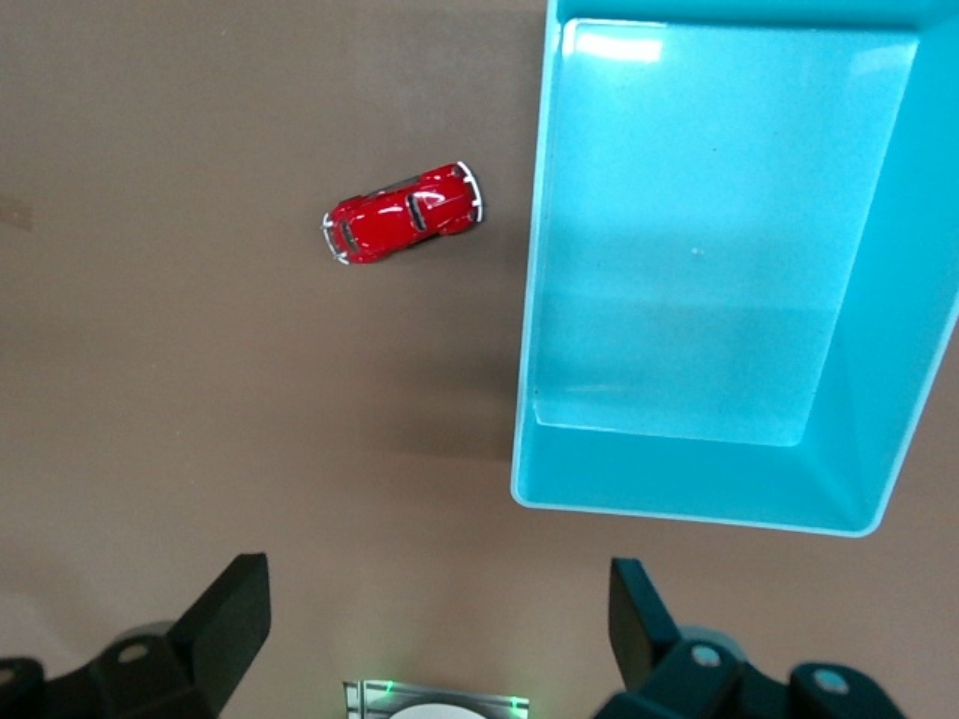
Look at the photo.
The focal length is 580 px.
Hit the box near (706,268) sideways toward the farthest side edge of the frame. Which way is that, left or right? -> Left
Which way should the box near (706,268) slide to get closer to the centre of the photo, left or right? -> Left
